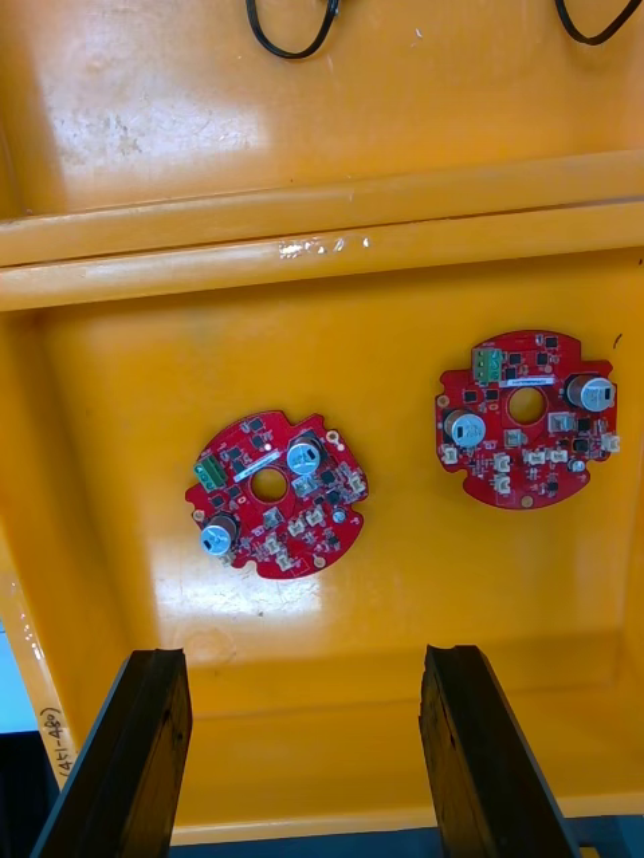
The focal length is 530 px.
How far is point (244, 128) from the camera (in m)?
0.230
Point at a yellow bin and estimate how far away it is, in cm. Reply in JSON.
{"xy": [110, 148], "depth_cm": 23.3}
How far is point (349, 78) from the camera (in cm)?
22.3
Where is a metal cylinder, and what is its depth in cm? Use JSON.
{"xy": [597, 394], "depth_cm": 24.5}
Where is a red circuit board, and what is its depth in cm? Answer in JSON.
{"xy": [553, 457], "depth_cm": 26.4}
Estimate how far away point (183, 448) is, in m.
0.278
